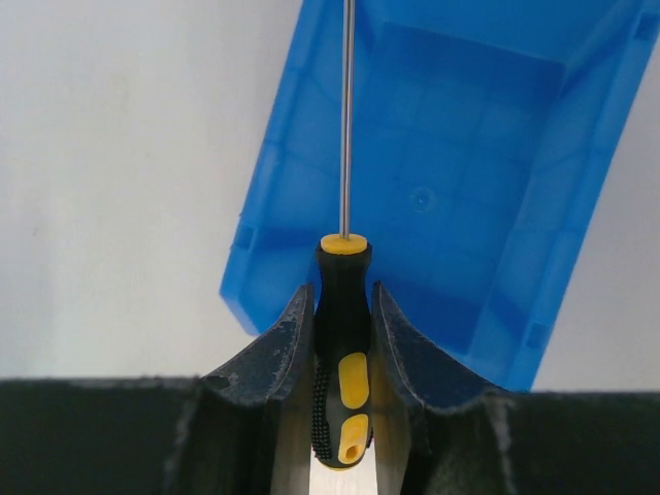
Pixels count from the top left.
| direct distance the surface at (482, 242)–the surface at (141, 315) | 27 cm |
| Euclidean distance the surface at (229, 90) to the surface at (241, 257) | 17 cm |
| the surface at (141, 315) distance from lens | 36 cm |
| distance from the surface at (326, 32) to the surface at (600, 174) | 14 cm |
| depth to the surface at (600, 174) | 18 cm |
| depth reading for the surface at (229, 90) | 34 cm |
| the surface at (326, 32) z distance from camera | 22 cm |
